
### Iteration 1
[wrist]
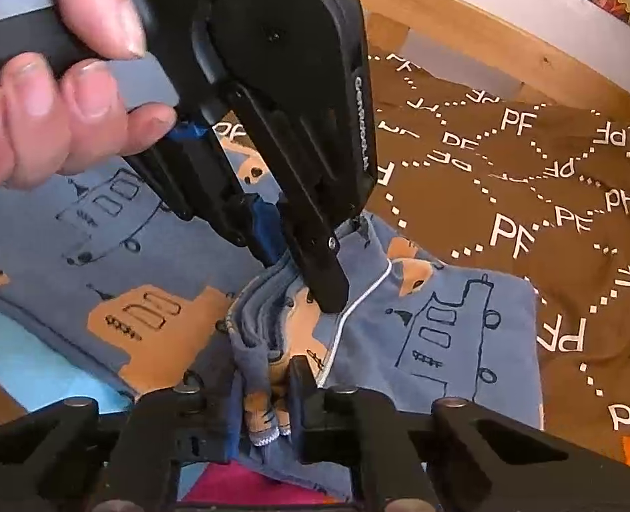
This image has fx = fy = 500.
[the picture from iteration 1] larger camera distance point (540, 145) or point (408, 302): point (540, 145)

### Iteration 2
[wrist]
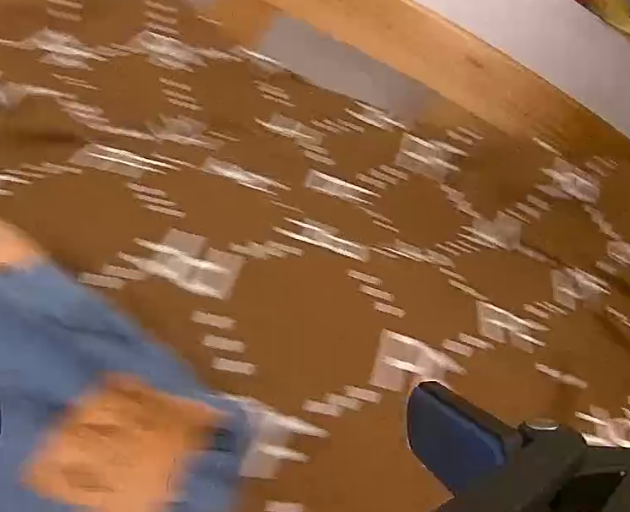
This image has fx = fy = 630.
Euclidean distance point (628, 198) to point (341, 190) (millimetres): 192
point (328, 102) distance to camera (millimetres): 457

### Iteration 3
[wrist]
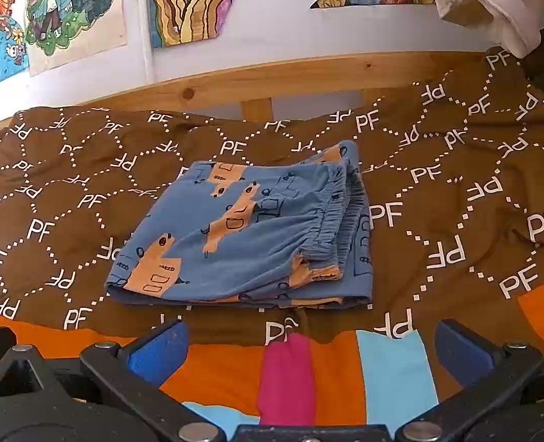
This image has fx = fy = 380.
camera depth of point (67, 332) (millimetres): 317
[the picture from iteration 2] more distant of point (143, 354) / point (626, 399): point (626, 399)
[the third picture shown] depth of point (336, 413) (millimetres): 195
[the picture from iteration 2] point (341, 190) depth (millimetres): 392
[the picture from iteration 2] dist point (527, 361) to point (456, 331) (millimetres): 39
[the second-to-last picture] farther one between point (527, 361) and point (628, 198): point (628, 198)
